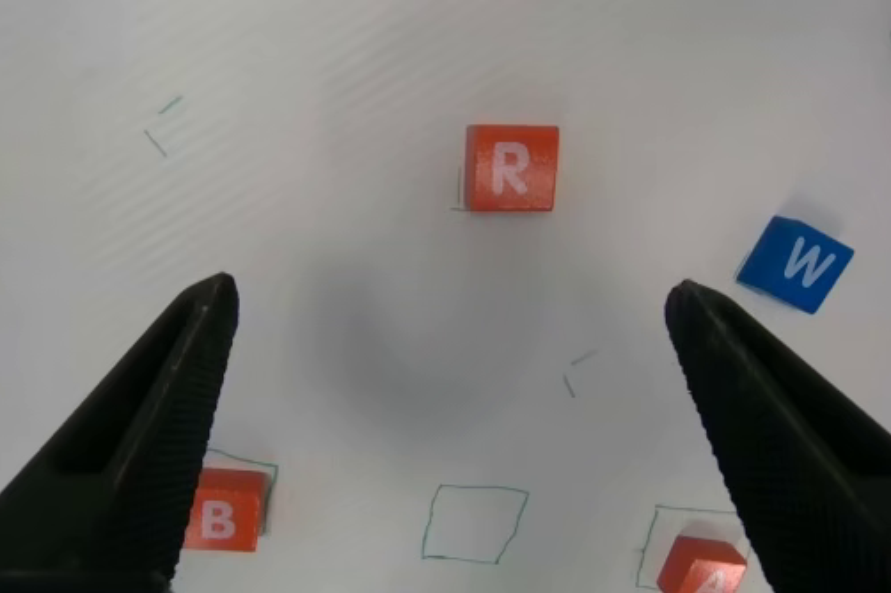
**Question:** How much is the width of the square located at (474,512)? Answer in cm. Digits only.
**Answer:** 4.2

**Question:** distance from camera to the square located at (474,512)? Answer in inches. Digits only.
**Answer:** 10.2

